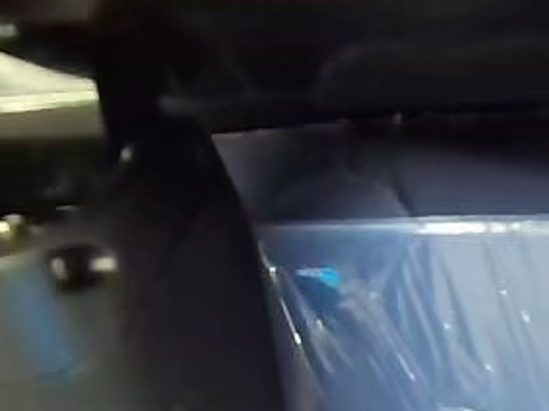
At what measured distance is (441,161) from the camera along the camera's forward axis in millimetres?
79

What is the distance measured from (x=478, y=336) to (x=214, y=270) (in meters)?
0.04

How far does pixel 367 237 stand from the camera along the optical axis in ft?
0.24

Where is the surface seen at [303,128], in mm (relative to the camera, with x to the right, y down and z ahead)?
(5, -11, 89)

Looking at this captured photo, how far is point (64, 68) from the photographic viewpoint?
52mm

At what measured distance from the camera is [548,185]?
7.0cm

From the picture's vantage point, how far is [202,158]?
63mm

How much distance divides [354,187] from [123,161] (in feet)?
0.11

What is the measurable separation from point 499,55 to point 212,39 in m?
0.03

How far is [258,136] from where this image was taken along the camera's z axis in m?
0.09

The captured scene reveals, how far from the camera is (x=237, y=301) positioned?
2.43 inches

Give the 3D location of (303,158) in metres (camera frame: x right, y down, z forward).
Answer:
(0.004, -0.007, 0.087)

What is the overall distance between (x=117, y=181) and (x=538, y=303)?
5.2 cm

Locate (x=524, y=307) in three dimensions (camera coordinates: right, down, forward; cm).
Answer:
(3.2, 1.3, 7.0)

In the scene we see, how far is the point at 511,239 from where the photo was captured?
0.07m

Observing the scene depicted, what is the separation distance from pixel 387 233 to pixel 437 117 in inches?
0.88

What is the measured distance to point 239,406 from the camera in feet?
0.20
